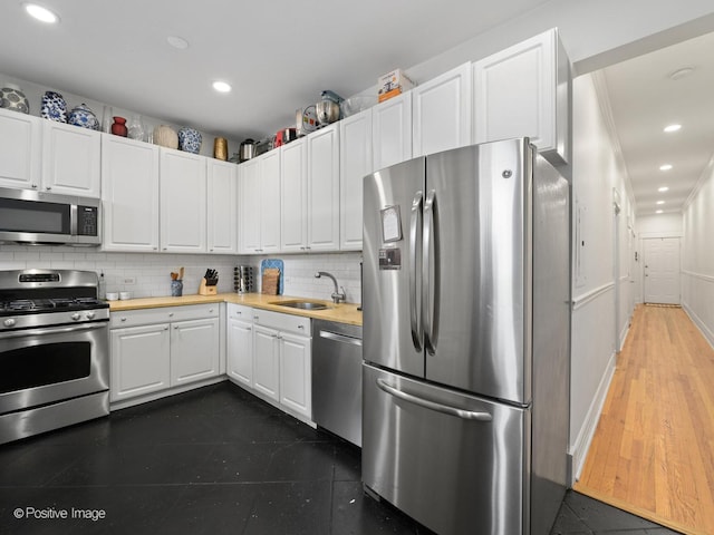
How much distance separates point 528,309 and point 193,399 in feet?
9.89

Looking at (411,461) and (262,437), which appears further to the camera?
(262,437)

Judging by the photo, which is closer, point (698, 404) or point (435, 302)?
point (435, 302)

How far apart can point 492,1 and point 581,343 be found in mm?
2160

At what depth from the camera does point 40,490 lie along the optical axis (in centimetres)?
183

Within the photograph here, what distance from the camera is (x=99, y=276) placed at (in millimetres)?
3172

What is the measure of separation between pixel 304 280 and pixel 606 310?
3.07m

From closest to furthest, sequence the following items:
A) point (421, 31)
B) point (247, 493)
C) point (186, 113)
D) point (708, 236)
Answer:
1. point (247, 493)
2. point (421, 31)
3. point (186, 113)
4. point (708, 236)

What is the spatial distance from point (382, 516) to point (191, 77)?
3345 millimetres

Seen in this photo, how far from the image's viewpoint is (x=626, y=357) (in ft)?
14.6

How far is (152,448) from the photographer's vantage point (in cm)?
225

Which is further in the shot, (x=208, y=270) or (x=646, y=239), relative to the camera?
(x=646, y=239)

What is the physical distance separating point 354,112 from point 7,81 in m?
2.87

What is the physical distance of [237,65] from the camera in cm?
254

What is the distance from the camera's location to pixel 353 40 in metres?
2.26

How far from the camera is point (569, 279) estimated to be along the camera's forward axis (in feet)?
6.03

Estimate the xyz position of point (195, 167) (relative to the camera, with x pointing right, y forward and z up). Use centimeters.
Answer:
(-172, 355, 107)

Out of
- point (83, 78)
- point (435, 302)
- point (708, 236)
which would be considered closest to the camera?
point (435, 302)

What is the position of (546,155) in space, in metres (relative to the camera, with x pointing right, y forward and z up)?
(0.98, 1.71, 0.58)

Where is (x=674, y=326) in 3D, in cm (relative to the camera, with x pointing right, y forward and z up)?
(613, 641, -113)

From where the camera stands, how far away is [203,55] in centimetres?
242

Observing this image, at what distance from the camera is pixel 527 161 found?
1.24 metres

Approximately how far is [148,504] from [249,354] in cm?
143
